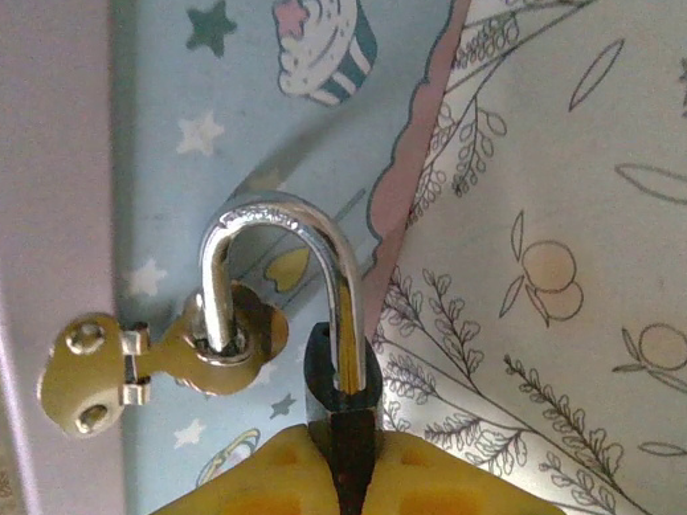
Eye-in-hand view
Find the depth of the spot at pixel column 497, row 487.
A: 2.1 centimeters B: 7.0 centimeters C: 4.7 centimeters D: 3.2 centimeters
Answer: B
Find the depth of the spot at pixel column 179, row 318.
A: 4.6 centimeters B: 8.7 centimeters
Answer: B
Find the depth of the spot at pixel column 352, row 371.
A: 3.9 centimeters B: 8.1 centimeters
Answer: B
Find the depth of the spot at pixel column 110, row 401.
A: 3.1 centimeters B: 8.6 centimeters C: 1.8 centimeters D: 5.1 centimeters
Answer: B
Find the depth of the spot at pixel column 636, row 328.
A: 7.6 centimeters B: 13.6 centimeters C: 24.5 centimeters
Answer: A
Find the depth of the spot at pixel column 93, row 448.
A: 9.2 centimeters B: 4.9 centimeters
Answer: A
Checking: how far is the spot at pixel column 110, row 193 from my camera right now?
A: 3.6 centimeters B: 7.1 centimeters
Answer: B
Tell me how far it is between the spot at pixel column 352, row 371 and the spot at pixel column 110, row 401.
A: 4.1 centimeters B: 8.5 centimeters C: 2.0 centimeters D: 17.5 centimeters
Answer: A
